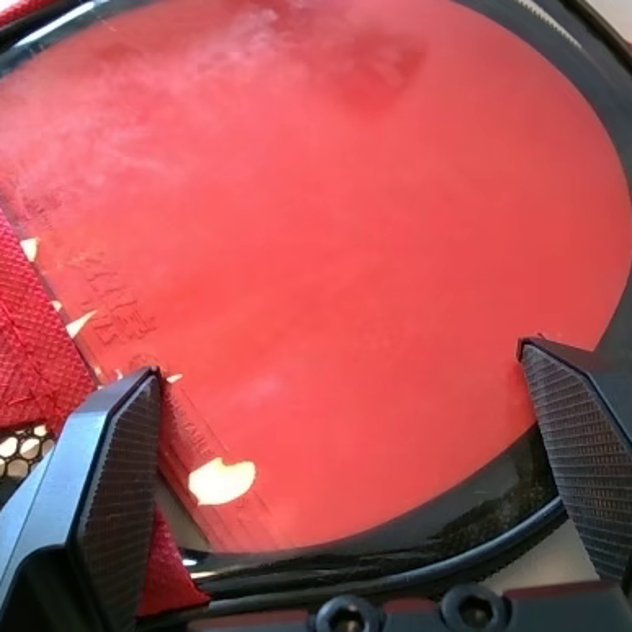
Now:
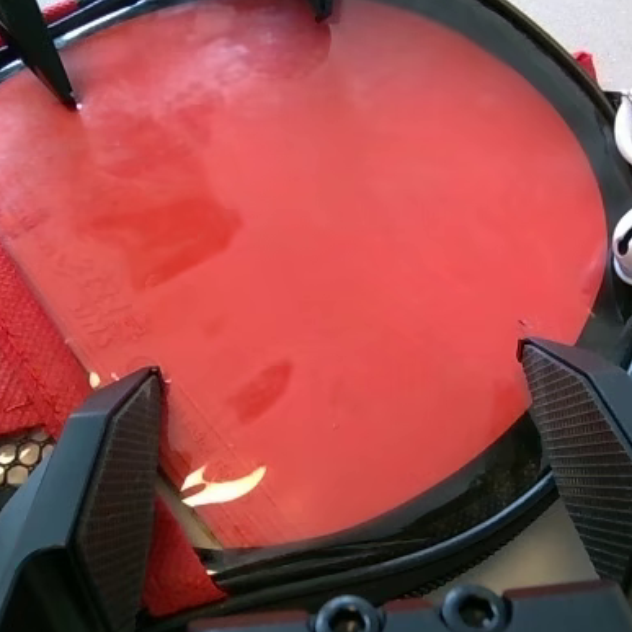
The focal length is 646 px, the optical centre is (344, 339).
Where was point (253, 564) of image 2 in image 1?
[244, 572]
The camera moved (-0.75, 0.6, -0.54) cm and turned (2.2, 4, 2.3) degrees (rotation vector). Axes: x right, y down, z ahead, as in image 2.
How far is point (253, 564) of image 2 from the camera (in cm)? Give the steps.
Same point in image 1: (244, 572)
Lens distortion: small
Without the rotation = (244, 572) rotated by (-2.2, -4, -2.3) degrees = (206, 609)
Shift in x = 206 − 253 = -47 px
Pixels from centre = 206 − 344 = -138 px
Depth = (focal length × move right − pixels from centre × move ahead) / shift = (646 × (-0.75) − (-138) × (-0.54)) / (-47) = (-484.5 − 74.52) / (-47) = -559.02 / (-47) = 11.9 cm
